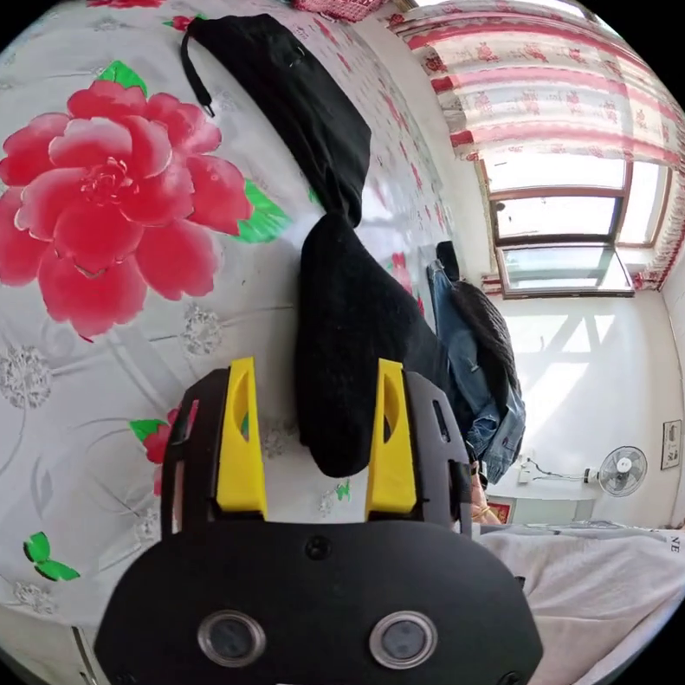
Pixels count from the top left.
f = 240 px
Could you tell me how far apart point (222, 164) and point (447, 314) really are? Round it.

Roughly 87 cm.

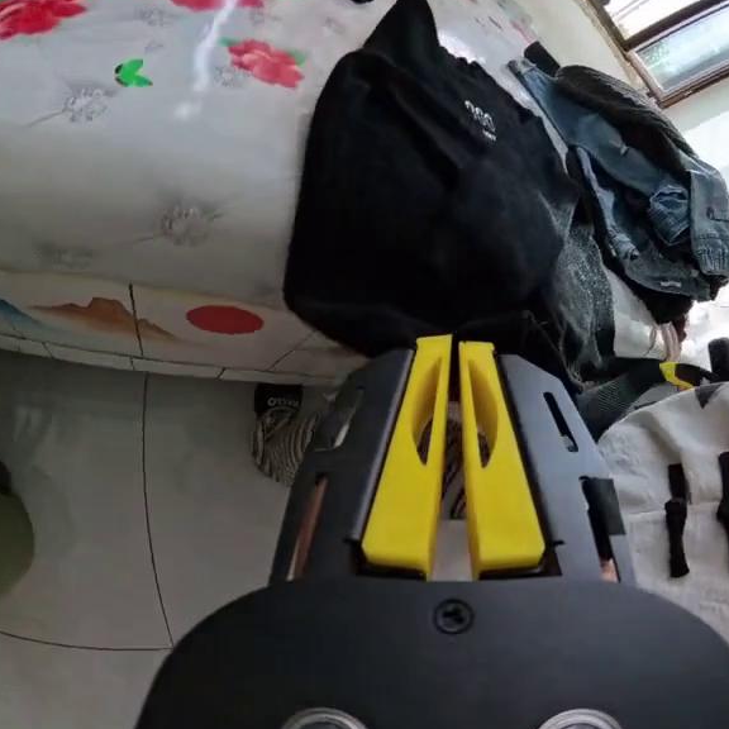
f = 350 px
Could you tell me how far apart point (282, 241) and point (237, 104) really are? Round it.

Roughly 11 cm.

